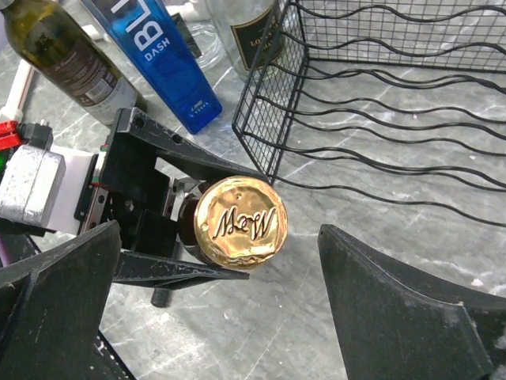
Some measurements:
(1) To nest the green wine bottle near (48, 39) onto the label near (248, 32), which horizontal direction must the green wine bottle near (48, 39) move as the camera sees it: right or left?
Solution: right
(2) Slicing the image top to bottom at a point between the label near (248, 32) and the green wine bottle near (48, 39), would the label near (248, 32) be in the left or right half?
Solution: right
